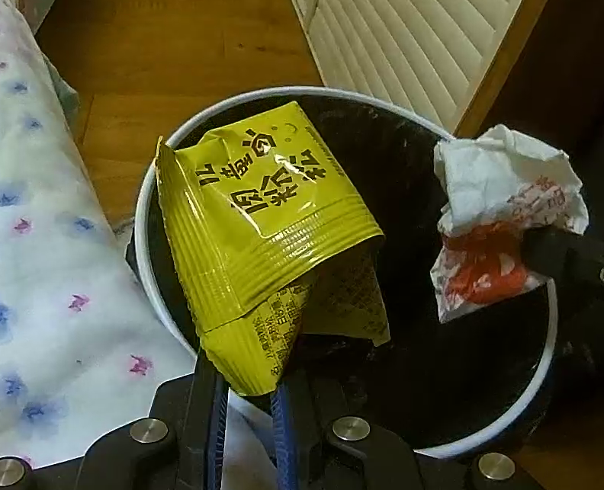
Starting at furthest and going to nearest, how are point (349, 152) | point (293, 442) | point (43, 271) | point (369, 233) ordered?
point (349, 152)
point (43, 271)
point (369, 233)
point (293, 442)

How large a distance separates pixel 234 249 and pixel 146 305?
64 millimetres

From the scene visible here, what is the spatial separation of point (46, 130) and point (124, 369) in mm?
121

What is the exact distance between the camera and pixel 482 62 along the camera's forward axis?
0.478m

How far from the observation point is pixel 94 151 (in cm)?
82.5

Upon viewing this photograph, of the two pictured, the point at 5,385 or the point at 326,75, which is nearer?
the point at 5,385

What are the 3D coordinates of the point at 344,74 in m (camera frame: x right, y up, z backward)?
(0.095, 0.358, -0.958)

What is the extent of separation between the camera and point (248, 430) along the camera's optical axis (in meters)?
0.134

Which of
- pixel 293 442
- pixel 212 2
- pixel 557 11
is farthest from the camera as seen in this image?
pixel 212 2

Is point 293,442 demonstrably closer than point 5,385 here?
Yes

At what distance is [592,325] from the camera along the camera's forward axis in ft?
1.609

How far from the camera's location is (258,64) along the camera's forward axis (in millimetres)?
1114

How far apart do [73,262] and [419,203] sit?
0.194m

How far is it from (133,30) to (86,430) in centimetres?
121.5

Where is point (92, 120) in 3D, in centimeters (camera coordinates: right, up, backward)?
(-42.0, 25.3, -87.2)

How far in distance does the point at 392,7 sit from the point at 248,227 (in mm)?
761

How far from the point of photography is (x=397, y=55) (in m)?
0.729

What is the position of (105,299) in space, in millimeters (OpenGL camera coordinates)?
(-64, -18, -147)

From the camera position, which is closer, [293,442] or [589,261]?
[293,442]

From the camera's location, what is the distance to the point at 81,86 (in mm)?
923

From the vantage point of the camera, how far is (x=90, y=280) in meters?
0.149

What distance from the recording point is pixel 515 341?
189 millimetres

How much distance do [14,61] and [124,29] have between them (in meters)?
1.036
